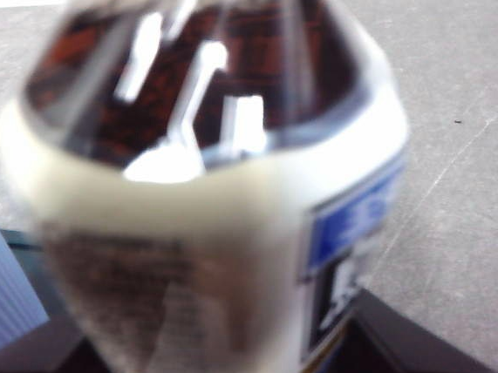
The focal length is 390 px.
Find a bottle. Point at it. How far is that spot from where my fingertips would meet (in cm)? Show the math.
Where the fingertips would meet: at (229, 267), depth ~ 12.3 cm
Bottle: at (202, 135), depth ~ 22.0 cm
Forward = object depth - fingertip depth = 22.0 - 12.3 = 9.7 cm
Right of the fingertips ~ -1.4 cm
Down from the fingertips ~ -5.1 cm
Total distance = sqrt(forward**2 + right**2 + down**2) = sqrt(9.7**2 + (-1.4)**2 + (-5.1)**2) = 11.0 cm
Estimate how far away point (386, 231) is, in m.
0.236
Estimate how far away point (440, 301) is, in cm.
20.1
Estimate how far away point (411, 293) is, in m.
0.206
